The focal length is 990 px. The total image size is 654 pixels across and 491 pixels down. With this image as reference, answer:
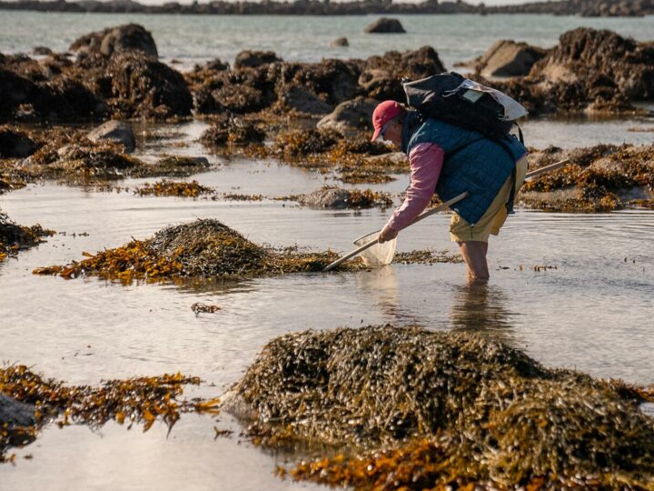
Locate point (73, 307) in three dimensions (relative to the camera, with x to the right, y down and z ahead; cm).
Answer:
(-192, 47, 751)

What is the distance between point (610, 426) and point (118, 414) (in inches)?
102

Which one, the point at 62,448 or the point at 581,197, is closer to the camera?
the point at 62,448

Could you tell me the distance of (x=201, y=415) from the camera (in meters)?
5.36

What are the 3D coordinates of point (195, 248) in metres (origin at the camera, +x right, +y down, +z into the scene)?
(-1.17, 0.03, 8.80)

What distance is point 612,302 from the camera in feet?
24.4

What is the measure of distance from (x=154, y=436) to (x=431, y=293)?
128 inches

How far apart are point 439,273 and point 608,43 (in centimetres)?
2587

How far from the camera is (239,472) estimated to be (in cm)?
470

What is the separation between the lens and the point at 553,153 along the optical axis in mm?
15059

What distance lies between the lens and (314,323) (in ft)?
22.9

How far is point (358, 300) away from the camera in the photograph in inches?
301

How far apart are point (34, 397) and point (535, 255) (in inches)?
203

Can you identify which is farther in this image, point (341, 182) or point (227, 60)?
point (227, 60)

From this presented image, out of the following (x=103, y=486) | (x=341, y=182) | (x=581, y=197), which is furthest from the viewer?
(x=341, y=182)

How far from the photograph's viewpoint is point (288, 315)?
7.19 metres

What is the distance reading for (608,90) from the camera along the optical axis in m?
27.0

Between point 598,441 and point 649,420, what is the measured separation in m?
0.43

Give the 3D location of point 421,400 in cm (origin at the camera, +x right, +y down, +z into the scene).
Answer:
(47, 78, 494)

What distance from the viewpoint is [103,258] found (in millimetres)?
8752

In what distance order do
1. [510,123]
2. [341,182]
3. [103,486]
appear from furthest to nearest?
[341,182], [510,123], [103,486]

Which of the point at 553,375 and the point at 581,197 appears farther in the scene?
the point at 581,197

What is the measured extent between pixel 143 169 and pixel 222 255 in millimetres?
6816
